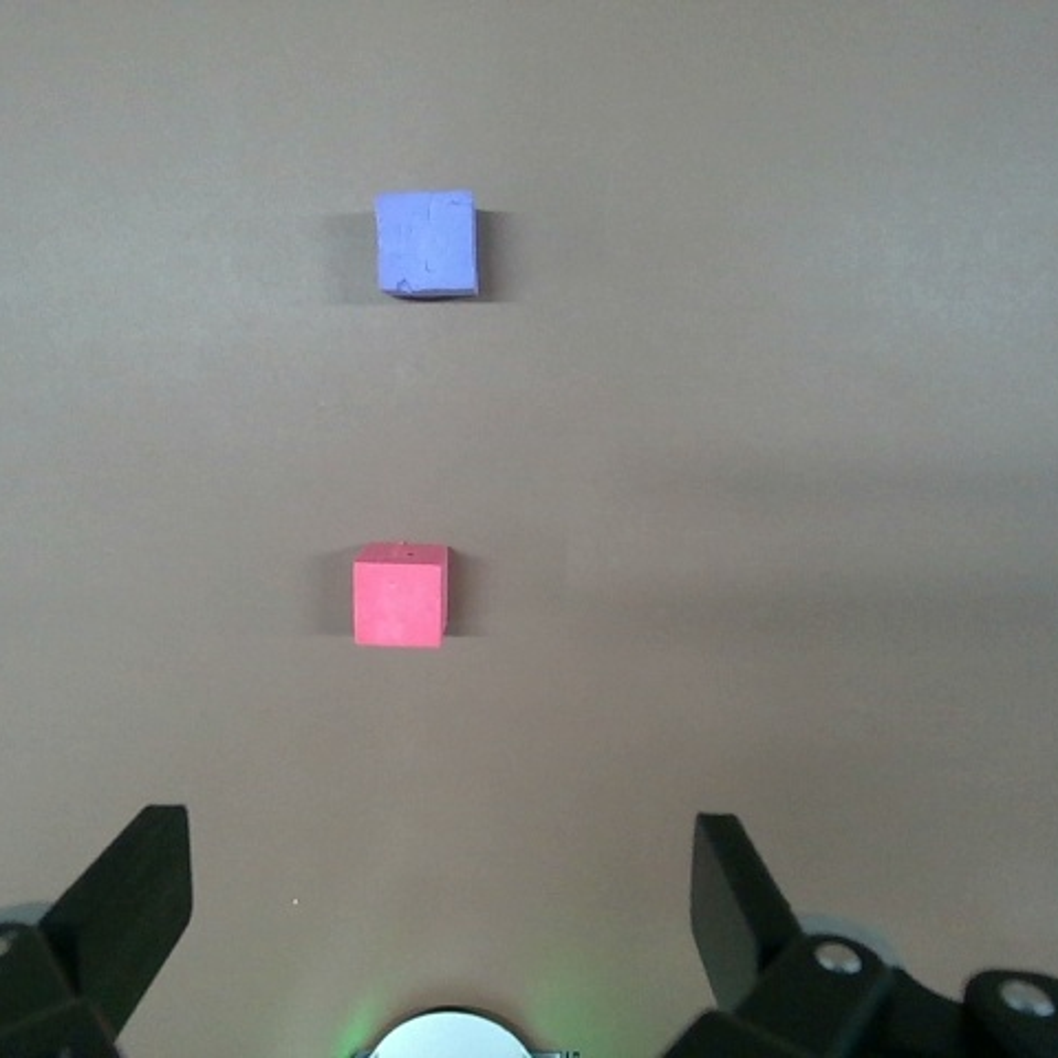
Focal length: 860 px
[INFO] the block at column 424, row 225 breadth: 0.06 m
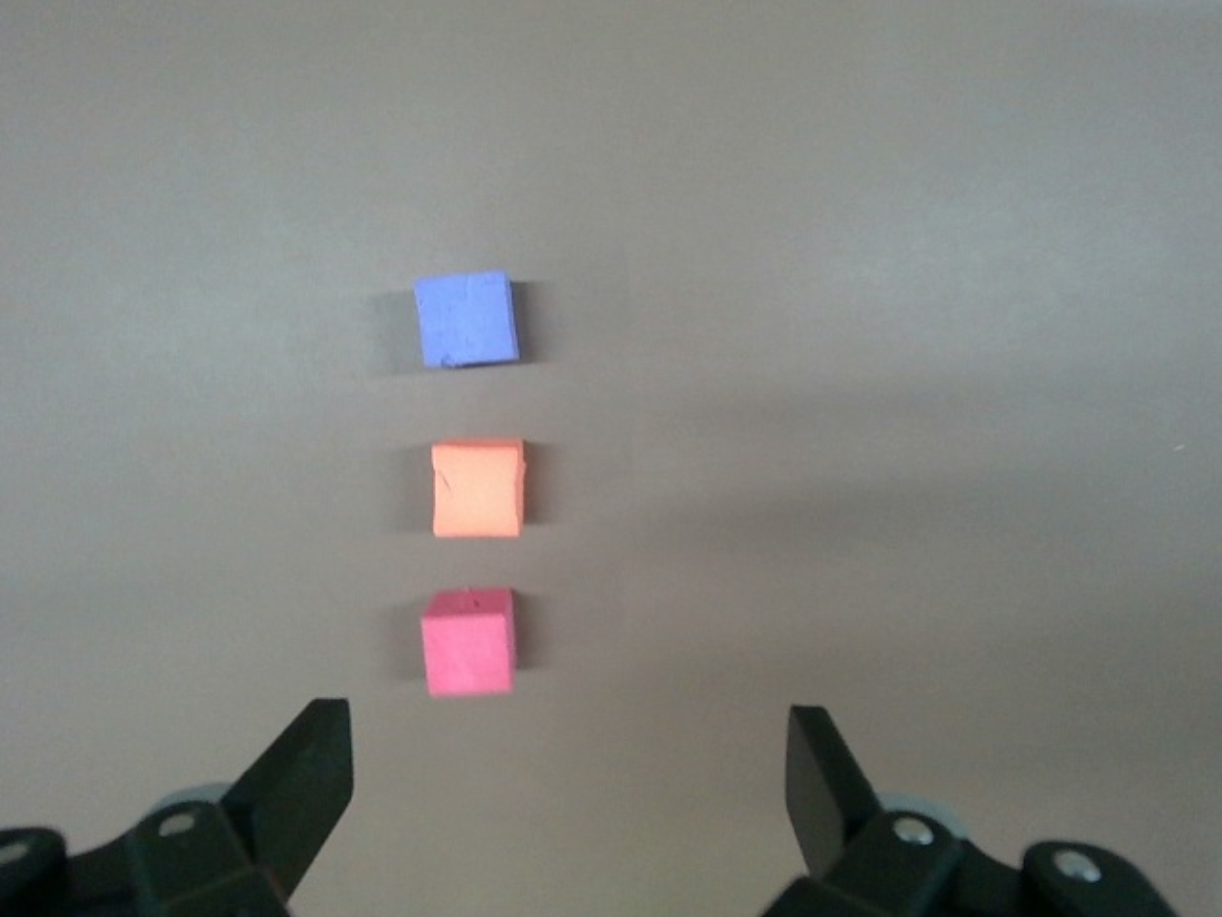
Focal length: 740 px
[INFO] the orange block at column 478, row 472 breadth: 0.06 m
